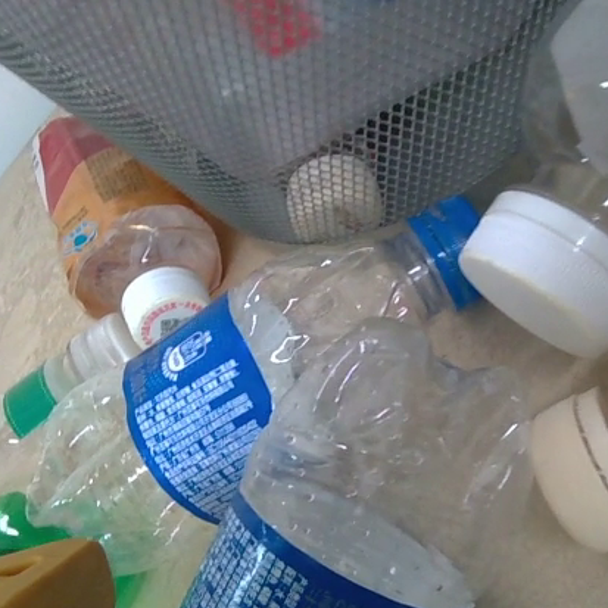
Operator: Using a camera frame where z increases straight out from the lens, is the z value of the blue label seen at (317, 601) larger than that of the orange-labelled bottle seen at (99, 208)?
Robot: no
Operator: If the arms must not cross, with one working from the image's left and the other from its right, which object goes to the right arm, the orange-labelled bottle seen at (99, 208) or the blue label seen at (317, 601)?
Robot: the blue label
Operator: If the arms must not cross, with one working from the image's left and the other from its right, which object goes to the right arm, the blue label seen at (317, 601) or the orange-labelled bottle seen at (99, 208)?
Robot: the blue label
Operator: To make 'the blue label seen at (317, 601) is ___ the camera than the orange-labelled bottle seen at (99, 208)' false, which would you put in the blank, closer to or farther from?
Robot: farther from
